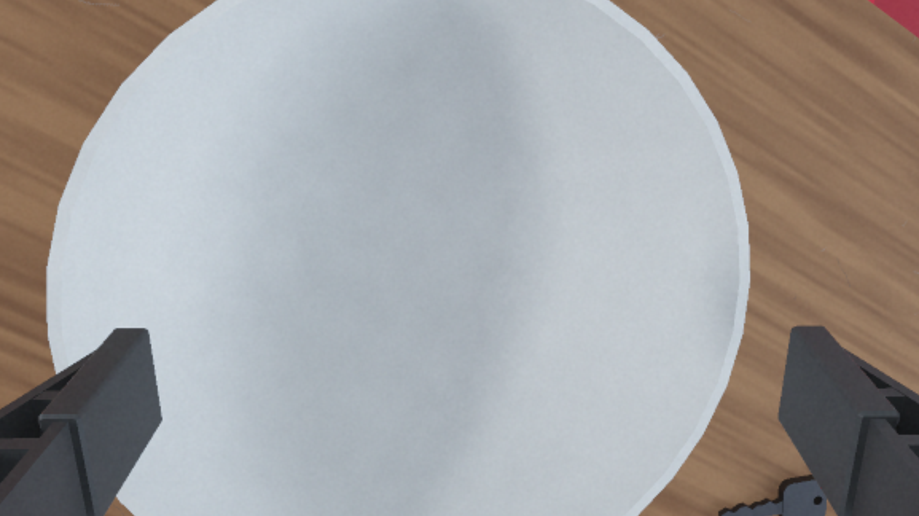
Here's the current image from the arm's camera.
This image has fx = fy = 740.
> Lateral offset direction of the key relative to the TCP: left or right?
right
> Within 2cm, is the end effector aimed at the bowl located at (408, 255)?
no
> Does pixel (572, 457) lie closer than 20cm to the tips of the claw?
yes
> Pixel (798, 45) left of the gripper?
no
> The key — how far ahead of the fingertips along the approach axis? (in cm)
13
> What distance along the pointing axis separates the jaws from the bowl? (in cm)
12
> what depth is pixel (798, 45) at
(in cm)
27
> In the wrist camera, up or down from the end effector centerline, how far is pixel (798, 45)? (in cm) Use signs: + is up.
+3
